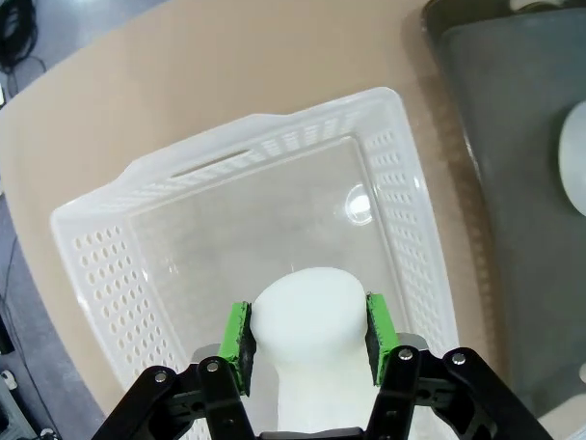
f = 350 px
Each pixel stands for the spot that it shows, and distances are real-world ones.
Please determine how far apart point (231, 411) and point (466, 24) are. Roughly is fine. Reply in plain English.
Answer:
28 cm or so.
Where along the depth axis is point (372, 245), counting from the camera? Roughly is fine. Reply in plain English.
Answer:
25 cm or so.
Depth of point (285, 131) from the viewer? Roughly is fine. Reply in plain English.
Answer:
17 cm, roughly.
How long would a straight line from point (285, 131) to point (342, 158) be? Roughly is fine. Reply in plain English.
Answer:
It comes to 8 cm.
Camera distance of point (477, 274)? Roughly is fine. Reply in plain English.
Answer:
25 cm from the camera.
Does point (466, 24) sit beyond the 39 cm mark from the camera? Yes or no?
Answer:
no
Compare point (286, 8) with point (231, 411): which one is closer to the camera? Reply in plain English.
Answer:
It looks like point (231, 411) is nearer.
